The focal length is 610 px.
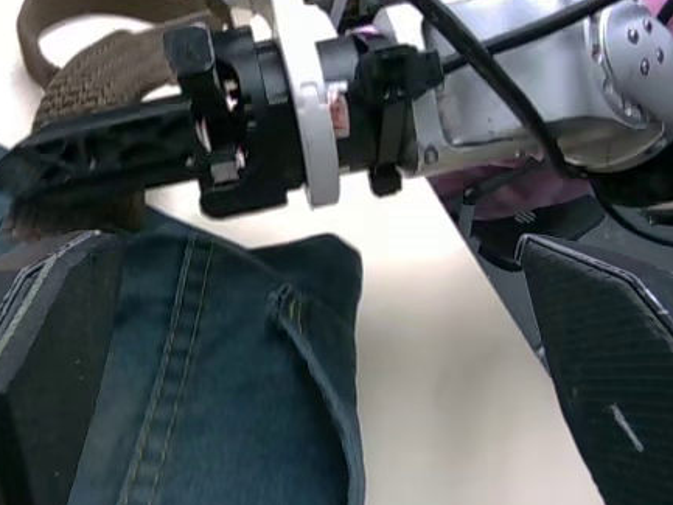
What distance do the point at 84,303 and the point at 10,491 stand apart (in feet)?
0.084

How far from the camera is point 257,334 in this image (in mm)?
258

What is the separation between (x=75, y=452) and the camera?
3.00 inches

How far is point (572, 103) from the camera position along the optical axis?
0.717 ft

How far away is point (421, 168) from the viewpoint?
0.228m

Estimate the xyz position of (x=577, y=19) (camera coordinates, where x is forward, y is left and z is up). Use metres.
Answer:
(0.205, -0.080, 0.078)

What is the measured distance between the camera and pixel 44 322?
65 mm

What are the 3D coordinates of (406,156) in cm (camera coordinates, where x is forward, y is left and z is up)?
(22.8, -2.5, 3.6)

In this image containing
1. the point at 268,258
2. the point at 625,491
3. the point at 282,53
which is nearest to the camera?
the point at 625,491

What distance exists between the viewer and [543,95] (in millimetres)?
218

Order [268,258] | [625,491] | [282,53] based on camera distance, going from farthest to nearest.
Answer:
[268,258] > [282,53] > [625,491]

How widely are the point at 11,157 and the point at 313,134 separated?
10.5 cm

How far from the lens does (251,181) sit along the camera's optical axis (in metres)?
0.211

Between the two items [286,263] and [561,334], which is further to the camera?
[286,263]

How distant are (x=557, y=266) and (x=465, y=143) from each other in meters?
0.133

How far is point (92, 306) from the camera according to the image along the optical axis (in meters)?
0.083

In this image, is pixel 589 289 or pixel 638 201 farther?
pixel 638 201

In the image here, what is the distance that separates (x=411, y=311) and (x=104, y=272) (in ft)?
0.828

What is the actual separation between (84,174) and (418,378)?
178 millimetres

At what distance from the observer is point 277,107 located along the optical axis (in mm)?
195

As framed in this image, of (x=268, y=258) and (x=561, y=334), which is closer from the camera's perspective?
(x=561, y=334)

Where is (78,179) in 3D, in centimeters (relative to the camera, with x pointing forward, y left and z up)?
(20.1, 8.8, 2.5)

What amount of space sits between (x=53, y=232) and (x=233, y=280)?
80 millimetres
